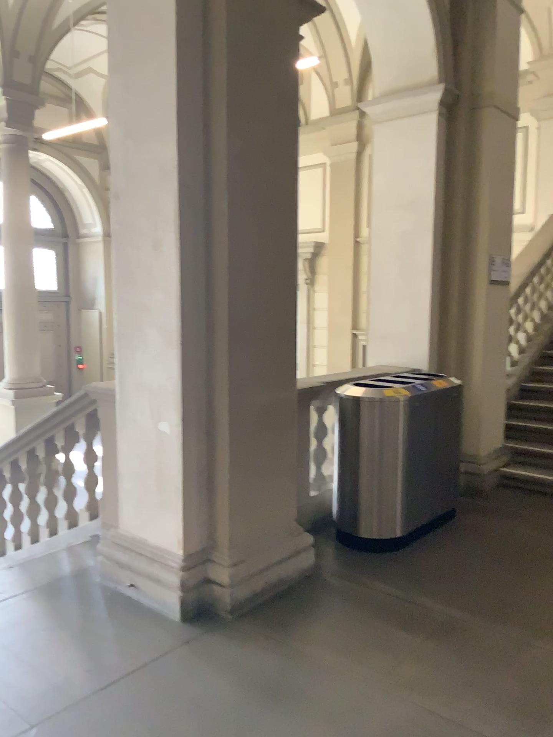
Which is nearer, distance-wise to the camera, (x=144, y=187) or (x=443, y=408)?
(x=144, y=187)

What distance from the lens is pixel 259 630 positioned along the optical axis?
2893 millimetres

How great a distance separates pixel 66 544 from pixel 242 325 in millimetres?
1937

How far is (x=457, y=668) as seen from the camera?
259cm

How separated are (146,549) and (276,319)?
1401 mm

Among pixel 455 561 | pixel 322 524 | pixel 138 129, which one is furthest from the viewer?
pixel 322 524

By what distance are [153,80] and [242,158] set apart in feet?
1.82

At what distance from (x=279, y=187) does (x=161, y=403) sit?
1.28m

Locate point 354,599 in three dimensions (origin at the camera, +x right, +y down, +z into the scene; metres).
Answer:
(0.41, 1.25, 3.19)

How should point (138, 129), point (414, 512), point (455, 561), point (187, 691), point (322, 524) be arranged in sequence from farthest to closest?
1. point (322, 524)
2. point (414, 512)
3. point (455, 561)
4. point (138, 129)
5. point (187, 691)

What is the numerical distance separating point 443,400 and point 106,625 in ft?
8.03

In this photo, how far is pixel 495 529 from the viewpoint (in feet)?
13.8

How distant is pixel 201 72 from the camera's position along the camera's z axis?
9.73ft

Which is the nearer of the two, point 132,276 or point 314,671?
point 314,671

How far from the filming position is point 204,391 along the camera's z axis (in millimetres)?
3111

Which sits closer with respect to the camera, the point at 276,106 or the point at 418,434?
the point at 276,106

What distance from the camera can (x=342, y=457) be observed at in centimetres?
411

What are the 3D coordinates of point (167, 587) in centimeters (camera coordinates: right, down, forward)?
(-54, 114, 307)

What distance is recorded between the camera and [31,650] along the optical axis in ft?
8.87

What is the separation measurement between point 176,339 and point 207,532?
3.39ft

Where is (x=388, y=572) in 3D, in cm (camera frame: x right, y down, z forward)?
(65, 122, 351)

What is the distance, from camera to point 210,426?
3.12 meters

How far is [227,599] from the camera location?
3.04 m
